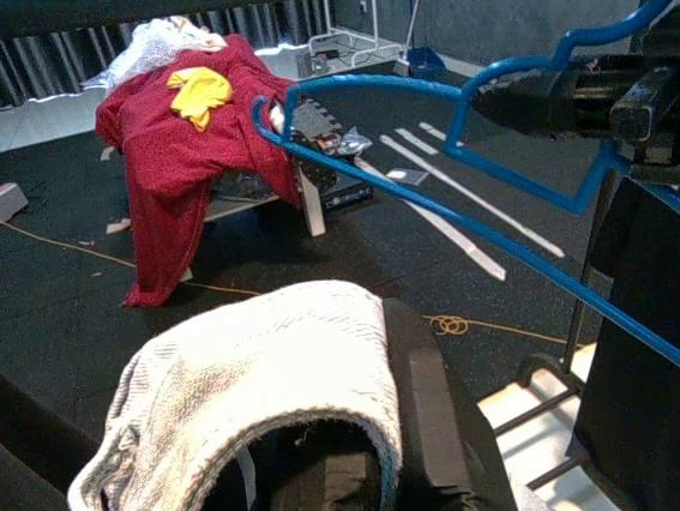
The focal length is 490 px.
farther of the surface at (546, 376) and the surface at (353, 470): surface at (546, 376)
the surface at (522, 343)/the surface at (635, 18) closer to camera: surface at (635, 18)
the surface at (489, 320) z distance from camera (millimeters): 1196
point-to-point distance the surface at (433, 295)–the surface at (522, 343) (millimeters): 253
range the surface at (228, 136) to the surface at (635, 18) (millimeters): 1145
the surface at (228, 136) distance from viewpoint (millimeters): 1245
the surface at (433, 295) range from camera (millimeters): 1282
